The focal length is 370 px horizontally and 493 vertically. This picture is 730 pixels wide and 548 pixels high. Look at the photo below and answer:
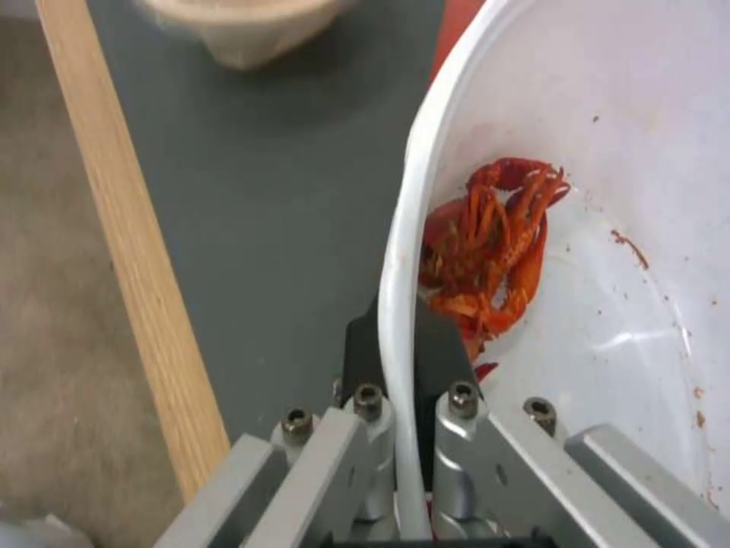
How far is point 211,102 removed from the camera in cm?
29.8

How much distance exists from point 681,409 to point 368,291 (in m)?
0.185

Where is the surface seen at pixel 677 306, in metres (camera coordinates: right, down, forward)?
(0.163, 0.011, 0.192)

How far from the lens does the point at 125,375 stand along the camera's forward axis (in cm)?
93.3

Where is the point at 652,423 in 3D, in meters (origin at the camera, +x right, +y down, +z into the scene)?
(0.145, 0.055, 0.185)

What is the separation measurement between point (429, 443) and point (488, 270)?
0.091 meters

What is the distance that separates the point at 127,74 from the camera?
29.3cm

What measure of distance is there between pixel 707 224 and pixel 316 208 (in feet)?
0.764

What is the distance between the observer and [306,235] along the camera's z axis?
0.905ft

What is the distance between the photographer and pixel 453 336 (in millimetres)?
113

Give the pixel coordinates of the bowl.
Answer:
(607, 151)

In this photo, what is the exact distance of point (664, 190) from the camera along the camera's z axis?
0.609 ft

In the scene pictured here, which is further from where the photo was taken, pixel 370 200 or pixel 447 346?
pixel 370 200

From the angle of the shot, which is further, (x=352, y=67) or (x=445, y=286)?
(x=352, y=67)

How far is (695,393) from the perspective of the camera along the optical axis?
187mm

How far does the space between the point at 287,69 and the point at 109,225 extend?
6.70 inches

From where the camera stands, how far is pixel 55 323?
92.9 cm
